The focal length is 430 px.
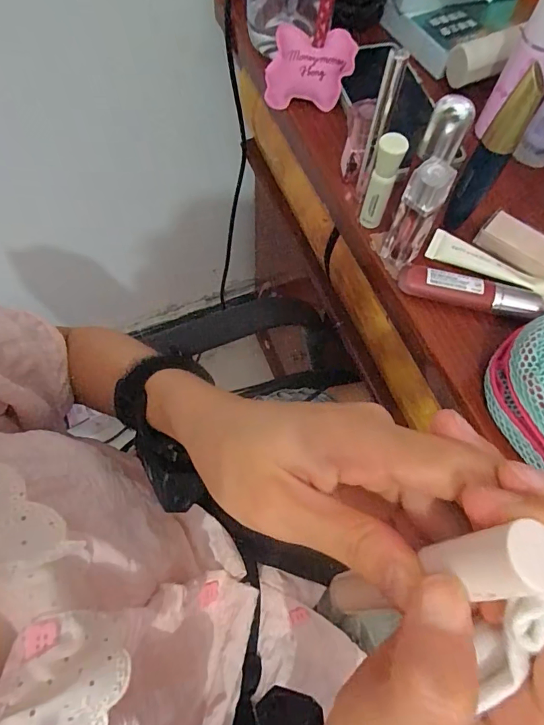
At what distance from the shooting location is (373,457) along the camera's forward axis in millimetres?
132

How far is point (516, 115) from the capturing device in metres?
0.257

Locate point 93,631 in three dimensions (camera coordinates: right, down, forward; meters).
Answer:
(-0.083, 0.126, 0.201)

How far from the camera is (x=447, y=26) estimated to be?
40.7 centimetres

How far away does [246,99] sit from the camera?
1.786 ft

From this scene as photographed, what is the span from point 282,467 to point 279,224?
614 mm

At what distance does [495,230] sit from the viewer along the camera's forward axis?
1.072ft

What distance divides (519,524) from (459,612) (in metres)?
0.027

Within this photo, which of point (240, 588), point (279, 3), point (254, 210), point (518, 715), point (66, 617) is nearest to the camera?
point (518, 715)

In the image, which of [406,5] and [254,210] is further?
[254,210]

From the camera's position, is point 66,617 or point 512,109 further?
point 512,109

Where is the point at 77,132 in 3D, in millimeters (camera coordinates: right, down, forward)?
(-314, -372, 691)

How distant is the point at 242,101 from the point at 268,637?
602mm

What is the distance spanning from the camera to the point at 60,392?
326mm

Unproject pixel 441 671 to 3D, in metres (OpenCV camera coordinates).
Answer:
(0.038, 0.069, 0.096)

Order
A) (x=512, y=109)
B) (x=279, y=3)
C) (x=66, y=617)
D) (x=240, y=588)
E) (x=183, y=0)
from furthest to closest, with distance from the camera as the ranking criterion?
(x=183, y=0) > (x=279, y=3) > (x=240, y=588) > (x=512, y=109) > (x=66, y=617)

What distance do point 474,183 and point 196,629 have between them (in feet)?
1.239

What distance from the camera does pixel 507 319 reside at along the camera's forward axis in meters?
0.304

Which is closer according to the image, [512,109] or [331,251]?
[512,109]

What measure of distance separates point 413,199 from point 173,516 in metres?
0.278

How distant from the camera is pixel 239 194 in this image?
0.672 m

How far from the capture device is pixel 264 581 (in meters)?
0.369

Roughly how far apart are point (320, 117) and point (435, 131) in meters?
0.162
